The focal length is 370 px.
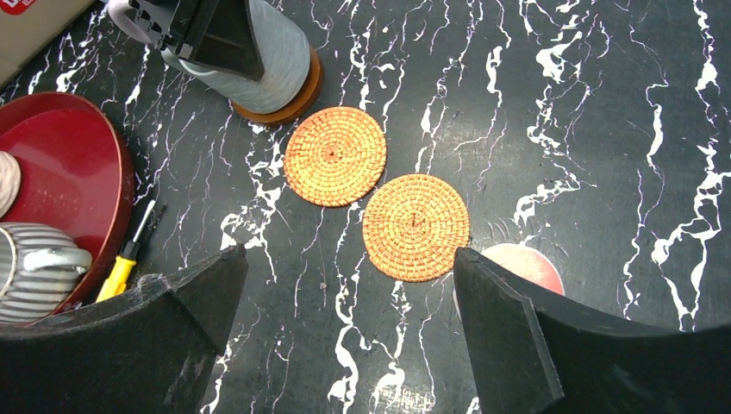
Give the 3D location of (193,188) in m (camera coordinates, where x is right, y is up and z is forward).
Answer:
(-0.191, 0.025, 0.411)

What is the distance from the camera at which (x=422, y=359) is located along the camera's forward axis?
1.033 feet

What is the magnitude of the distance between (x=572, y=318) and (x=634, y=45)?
14.92 inches

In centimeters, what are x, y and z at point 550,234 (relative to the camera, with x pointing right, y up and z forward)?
(15.7, -2.0, 31.7)

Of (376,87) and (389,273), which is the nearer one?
(389,273)

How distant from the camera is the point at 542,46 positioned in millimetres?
361

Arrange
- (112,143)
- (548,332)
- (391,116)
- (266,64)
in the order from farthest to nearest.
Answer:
(112,143) > (391,116) > (266,64) > (548,332)

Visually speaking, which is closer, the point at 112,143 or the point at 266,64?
the point at 266,64

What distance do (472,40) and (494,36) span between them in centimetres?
2.1

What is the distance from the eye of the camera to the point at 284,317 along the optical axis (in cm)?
35.0

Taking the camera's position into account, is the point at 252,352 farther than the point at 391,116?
No

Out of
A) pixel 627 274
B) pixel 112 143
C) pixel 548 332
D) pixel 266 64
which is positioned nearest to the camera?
pixel 548 332

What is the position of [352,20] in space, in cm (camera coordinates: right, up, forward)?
(-1.6, 21.6, 42.1)

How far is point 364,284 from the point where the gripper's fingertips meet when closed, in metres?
0.199

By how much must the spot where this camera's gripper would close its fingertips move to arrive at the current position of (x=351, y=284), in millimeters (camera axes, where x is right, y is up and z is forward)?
(-6, -50, 195)

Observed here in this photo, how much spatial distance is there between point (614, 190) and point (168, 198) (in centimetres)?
44.3

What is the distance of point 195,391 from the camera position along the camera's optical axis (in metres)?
0.107

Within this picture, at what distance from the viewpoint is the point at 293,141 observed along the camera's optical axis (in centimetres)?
39.1

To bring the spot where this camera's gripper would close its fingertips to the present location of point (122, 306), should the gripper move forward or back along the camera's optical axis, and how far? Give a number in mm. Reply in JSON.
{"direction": "back", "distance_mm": 65}

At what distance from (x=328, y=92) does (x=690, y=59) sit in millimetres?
336

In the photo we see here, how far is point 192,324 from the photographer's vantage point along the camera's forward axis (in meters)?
0.104

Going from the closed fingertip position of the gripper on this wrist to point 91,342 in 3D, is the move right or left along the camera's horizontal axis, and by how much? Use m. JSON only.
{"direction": "left", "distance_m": 0.041}

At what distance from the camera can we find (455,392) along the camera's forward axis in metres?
0.303

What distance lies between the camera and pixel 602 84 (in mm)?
339

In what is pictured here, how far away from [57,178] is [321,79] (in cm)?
35.5

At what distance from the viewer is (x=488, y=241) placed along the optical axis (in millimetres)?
327

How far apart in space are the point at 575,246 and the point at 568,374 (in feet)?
0.919
